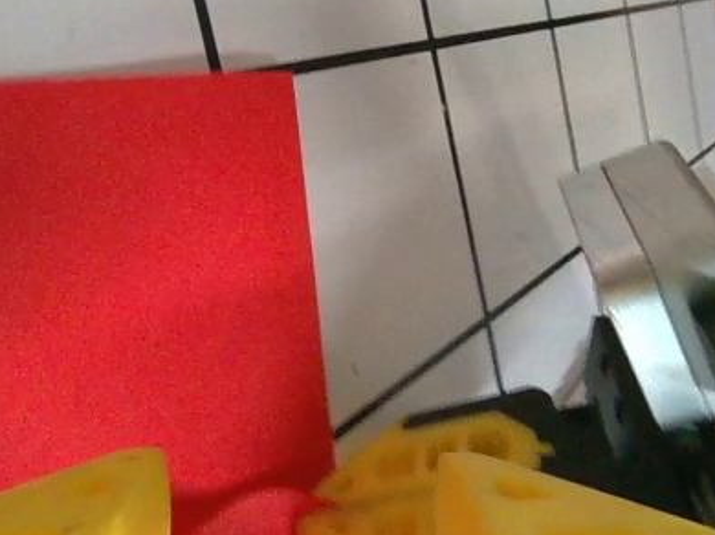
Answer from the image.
To aim at the red paper at (105, 231), where should the TCP go, across and up or down? Use cm. No need to be exact. Number only. Count right and up as positive. [-4, 0]
Ignoring left-right and up-down, how far ahead of the fingers along the gripper's axis is the red paper at (105, 231)? Use cm. No need to be exact. Number only. 7
